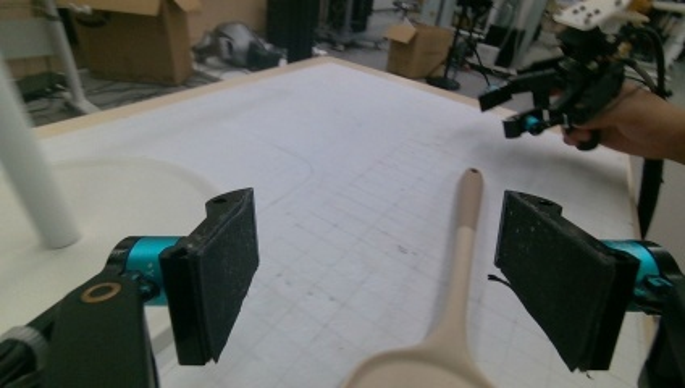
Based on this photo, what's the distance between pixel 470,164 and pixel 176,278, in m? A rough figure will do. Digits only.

0.38

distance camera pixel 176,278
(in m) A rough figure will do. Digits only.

0.07

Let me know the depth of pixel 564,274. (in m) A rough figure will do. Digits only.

0.08

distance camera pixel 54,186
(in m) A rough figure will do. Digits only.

0.20

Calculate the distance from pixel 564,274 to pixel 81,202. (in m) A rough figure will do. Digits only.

0.30

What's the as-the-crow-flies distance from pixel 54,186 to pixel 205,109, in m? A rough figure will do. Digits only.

0.25

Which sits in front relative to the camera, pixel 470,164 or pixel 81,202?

pixel 81,202

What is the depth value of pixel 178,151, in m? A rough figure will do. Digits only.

0.35

